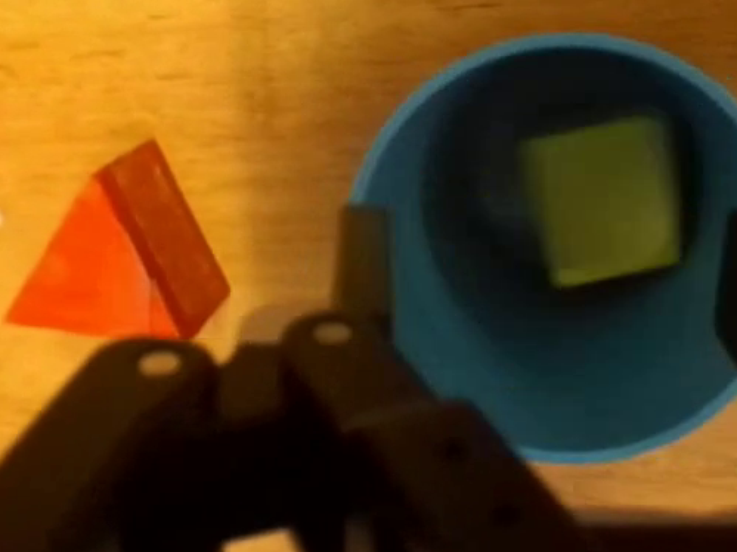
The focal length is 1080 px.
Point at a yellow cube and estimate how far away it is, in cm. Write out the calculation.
Position in the image: (606, 202)
Edge pixels: (589, 125), (620, 277)
Size in pixels = √((620 - 589)² + (277 - 125)²) = 155 px
True size ≈ 3.6 cm
Distance from the camera = focal length · true size / size in pixels = 1080 · 3.6 / 155 = 25.1 cm
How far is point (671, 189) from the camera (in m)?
0.25
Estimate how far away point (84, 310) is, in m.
0.26
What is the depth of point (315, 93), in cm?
27.7
